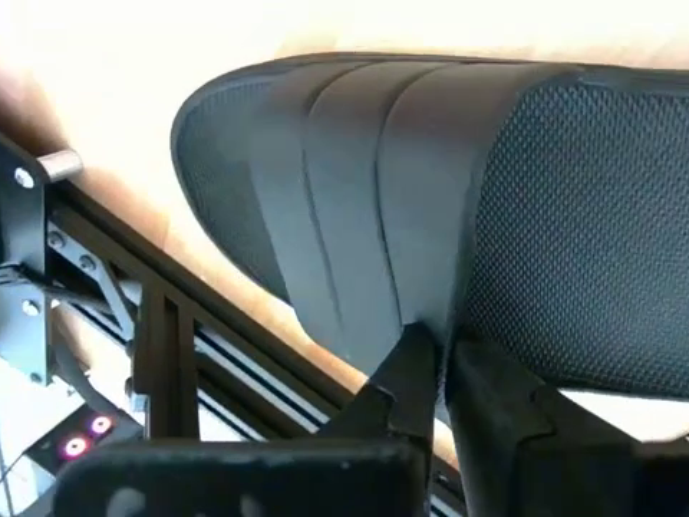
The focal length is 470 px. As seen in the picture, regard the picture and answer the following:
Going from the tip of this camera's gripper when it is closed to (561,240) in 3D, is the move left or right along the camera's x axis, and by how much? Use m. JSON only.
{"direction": "right", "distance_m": 0.038}

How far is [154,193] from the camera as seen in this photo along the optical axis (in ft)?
0.751

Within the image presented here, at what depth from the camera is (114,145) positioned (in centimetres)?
22.6

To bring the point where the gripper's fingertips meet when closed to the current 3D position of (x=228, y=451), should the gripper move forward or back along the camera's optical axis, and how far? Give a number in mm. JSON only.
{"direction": "back", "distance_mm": 73}

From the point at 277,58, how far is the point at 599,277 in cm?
12.6

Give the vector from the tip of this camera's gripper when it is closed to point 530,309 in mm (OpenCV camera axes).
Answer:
(33, -6, 17)

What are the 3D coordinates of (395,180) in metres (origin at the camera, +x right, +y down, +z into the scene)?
(0.011, -0.016, 0.097)

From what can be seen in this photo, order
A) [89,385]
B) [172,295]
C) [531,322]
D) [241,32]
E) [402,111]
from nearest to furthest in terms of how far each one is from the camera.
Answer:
1. [402,111]
2. [531,322]
3. [241,32]
4. [172,295]
5. [89,385]

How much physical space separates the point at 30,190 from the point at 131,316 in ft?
0.255

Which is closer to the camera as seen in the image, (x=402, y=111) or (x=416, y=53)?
(x=402, y=111)

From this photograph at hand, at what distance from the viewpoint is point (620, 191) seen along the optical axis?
0.108m

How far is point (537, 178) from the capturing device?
0.112 metres

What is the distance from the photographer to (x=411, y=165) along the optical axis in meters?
0.094

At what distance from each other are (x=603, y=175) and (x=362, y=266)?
6.3cm

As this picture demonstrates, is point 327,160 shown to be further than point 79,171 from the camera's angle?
No

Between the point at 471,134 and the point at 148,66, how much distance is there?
158 mm

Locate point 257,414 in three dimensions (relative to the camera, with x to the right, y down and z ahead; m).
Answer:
(-0.045, 0.081, 0.244)

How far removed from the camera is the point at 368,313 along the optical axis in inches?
4.59

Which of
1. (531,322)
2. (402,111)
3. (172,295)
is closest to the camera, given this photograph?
(402,111)

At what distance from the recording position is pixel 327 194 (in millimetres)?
112

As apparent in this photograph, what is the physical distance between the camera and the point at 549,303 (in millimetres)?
123

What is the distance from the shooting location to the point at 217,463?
0.035 metres

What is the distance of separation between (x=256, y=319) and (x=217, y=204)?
3.02 inches

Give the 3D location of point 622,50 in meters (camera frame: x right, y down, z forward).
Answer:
(0.072, -0.054, 0.115)

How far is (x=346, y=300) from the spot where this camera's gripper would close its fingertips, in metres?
0.024

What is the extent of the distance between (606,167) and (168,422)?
19.0 centimetres

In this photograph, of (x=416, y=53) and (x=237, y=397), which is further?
(x=237, y=397)
